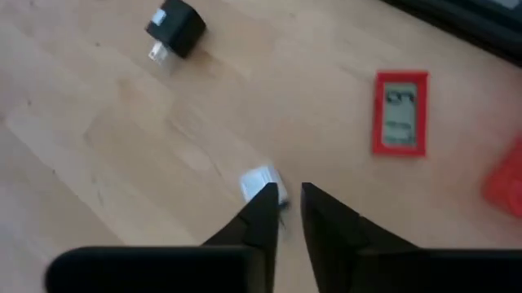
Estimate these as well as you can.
- If objects in the photo were listed from top to bottom, which of the grey display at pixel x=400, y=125 or the black plug would come earlier?
- The black plug
- If the image were flipped vertically, which would be further left, the black plug or the grey display?
- The black plug
- Drawing a vertical divider line midway between the black plug and the grey display, which side of it is the black plug on, left or right?
- Left
- Tearing strips off a print of this image starting at its top, which of the black plug or the grey display is torn away first?
- The black plug
